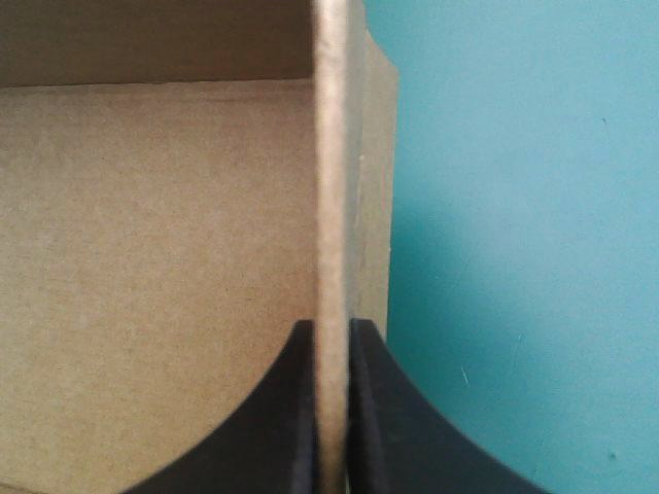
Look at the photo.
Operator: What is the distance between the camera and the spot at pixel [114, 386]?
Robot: ~18.8 cm
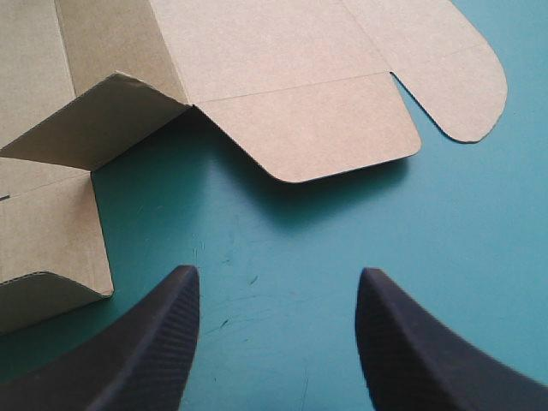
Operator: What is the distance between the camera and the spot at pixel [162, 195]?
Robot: ~32.1 cm
